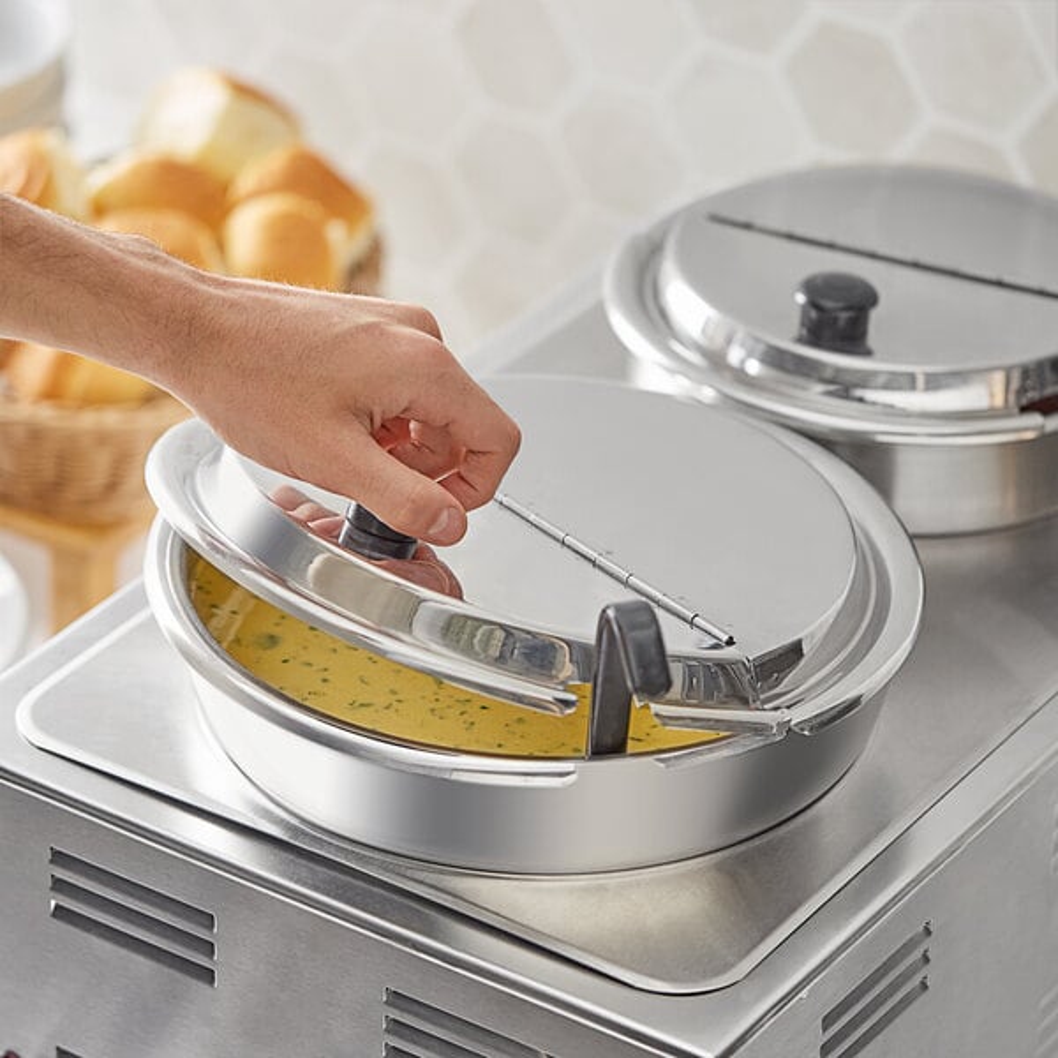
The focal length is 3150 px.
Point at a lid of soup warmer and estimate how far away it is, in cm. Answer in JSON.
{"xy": [593, 542], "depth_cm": 99.5}
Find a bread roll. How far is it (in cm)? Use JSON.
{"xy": [214, 122], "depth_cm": 155.5}
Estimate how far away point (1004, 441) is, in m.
1.105
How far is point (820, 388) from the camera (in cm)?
112.2
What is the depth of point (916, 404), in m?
1.109
